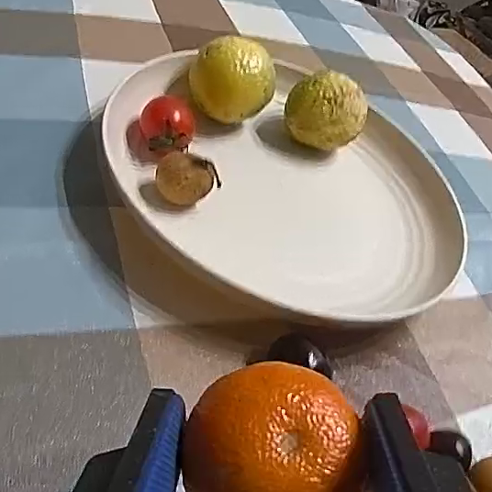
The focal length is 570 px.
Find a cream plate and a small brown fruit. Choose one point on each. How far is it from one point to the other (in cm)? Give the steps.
Cream plate: at (357, 233), depth ≈ 35.0 cm
Small brown fruit: at (184, 174), depth ≈ 29.0 cm
Difference in the image plane ≈ 10.3 cm
Depth difference = 35.0 - 29.0 = 6.0 cm
Distance = sqrt(difference in the image plane^2 + depth difference^2) = sqrt(10.3^2 + 6.0^2) = 11.9 cm
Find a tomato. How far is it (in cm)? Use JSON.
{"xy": [168, 125], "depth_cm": 30.8}
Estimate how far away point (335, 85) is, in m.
0.362
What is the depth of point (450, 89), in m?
0.605
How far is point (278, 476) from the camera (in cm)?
10.5
